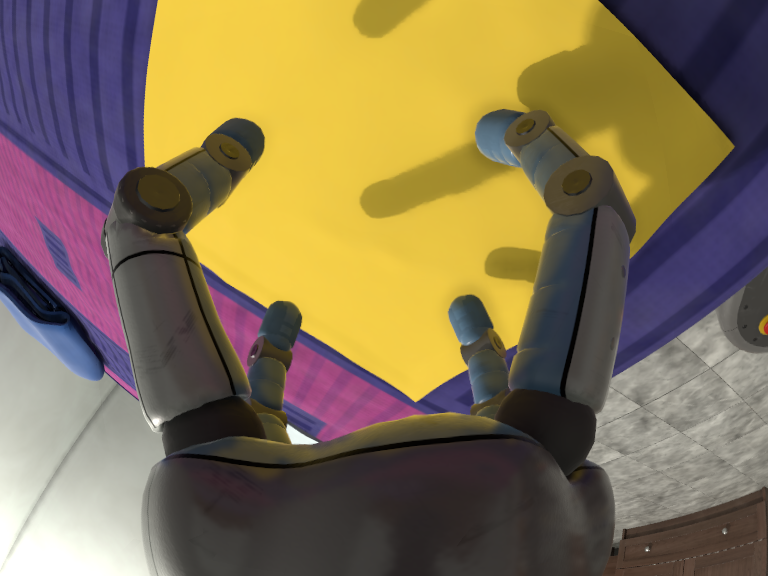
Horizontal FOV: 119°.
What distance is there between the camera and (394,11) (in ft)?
0.33

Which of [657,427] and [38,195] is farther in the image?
[657,427]

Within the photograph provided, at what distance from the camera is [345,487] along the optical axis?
0.03 m

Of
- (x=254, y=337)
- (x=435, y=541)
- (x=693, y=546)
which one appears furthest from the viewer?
(x=693, y=546)

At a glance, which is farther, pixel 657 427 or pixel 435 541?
pixel 657 427

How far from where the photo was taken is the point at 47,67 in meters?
0.16

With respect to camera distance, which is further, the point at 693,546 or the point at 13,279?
the point at 693,546

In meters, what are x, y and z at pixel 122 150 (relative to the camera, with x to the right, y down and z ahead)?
(-0.178, -0.094, 0.196)

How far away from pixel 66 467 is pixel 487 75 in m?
2.48

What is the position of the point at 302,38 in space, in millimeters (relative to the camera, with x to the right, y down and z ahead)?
(-31, -94, 115)

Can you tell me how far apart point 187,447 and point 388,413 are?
27.7cm

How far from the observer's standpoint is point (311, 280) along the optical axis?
210 millimetres

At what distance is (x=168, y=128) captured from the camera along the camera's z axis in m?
0.17

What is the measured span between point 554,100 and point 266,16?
0.364 ft

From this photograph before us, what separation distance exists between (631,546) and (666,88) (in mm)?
2598

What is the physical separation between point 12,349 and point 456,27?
5.345ft

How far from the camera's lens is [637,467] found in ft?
3.70

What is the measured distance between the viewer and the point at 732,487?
1.02m

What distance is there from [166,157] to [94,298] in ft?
1.36

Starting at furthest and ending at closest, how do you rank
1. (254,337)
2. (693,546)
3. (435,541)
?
(693,546) → (254,337) → (435,541)

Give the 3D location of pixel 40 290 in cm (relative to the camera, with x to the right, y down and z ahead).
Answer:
(-80.0, 0.6, 60.1)

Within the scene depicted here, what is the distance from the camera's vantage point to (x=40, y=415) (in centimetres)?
112.2

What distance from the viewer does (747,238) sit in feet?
0.33
